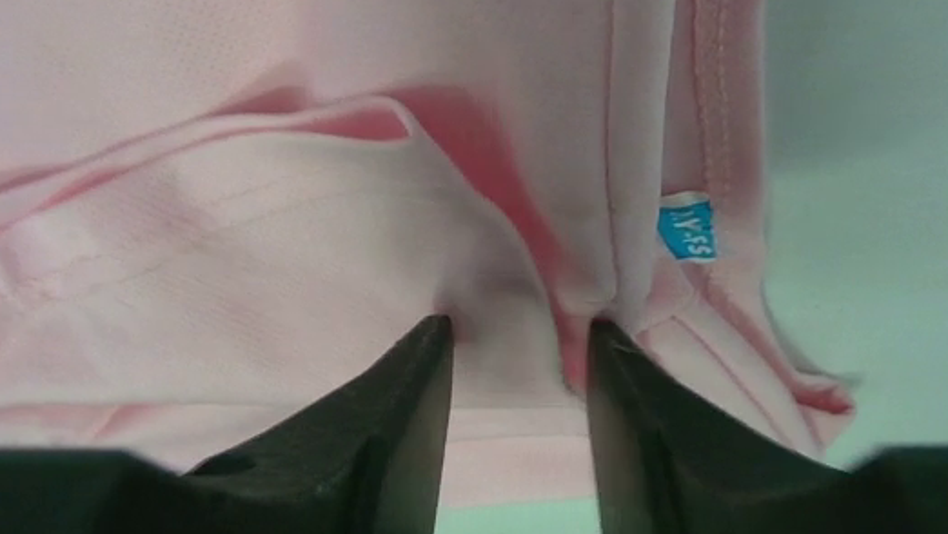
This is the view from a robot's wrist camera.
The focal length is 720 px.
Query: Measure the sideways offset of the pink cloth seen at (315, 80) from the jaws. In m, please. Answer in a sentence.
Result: The lateral move that lines the hand up with the pink cloth seen at (315, 80) is 0.036m left.
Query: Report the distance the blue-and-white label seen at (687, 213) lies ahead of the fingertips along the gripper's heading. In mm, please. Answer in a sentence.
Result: Projected onto the approach axis, the distance from the fingertips to the blue-and-white label seen at (687, 213) comes to 22mm.
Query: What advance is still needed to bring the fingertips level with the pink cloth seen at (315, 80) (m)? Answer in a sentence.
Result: Along the tool axis, the pink cloth seen at (315, 80) sits beyond the tool tip by 0.023m.
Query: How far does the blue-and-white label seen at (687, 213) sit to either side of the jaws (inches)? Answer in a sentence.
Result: The lateral shift required before the jaws line up with the blue-and-white label seen at (687, 213) is 1.4in right.
